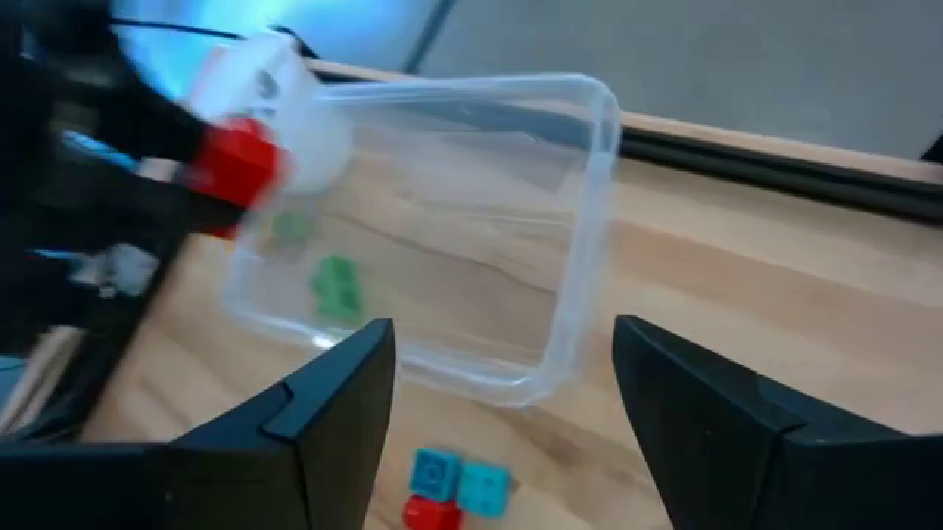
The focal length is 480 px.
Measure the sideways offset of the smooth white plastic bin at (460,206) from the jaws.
left: 0.019 m
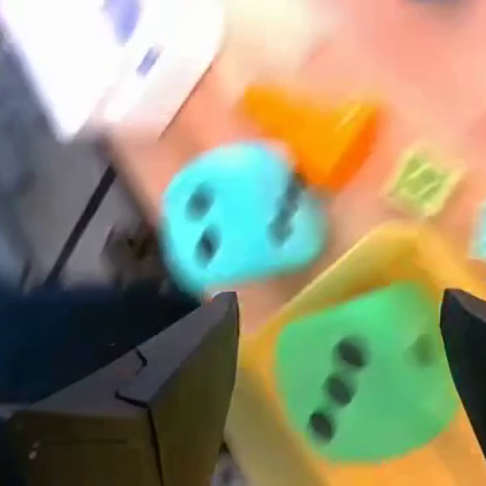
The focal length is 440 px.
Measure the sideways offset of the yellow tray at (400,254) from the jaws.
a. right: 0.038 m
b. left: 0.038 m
a
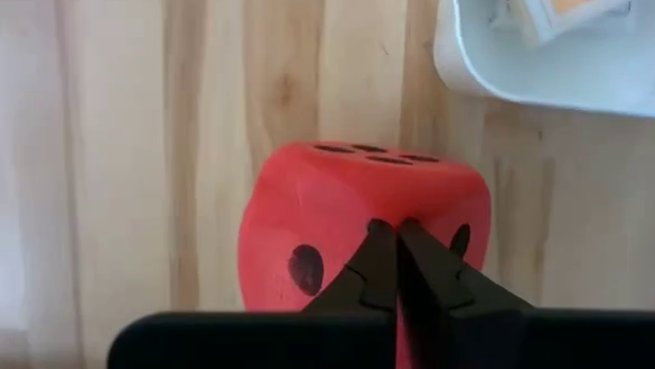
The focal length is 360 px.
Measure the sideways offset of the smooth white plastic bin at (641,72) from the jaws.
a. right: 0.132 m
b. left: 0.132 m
a
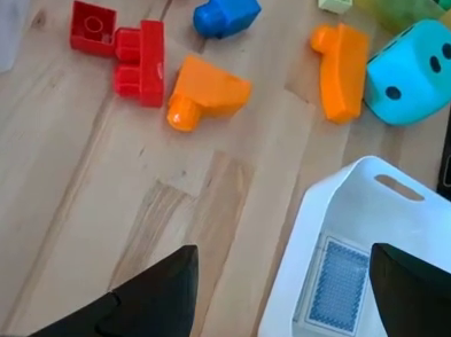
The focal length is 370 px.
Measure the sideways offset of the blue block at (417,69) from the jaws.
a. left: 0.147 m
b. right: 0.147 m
b
